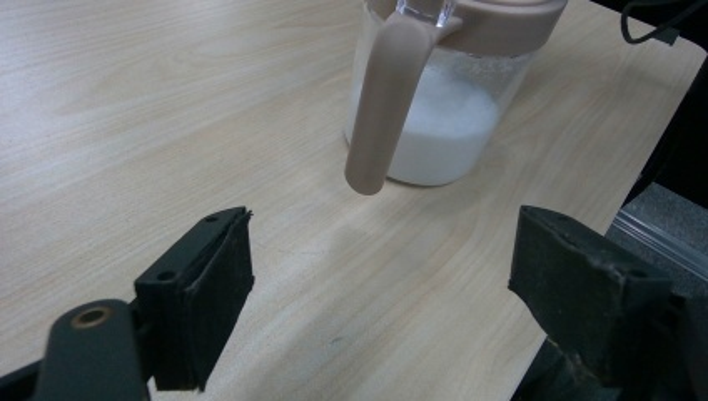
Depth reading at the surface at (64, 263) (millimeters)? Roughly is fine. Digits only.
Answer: 141
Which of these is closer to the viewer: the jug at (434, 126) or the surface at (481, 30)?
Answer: surface at (481, 30)
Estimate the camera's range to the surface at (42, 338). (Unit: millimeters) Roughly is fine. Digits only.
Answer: 124
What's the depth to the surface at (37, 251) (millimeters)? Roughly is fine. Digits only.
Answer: 143
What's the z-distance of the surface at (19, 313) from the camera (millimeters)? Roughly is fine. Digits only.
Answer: 128
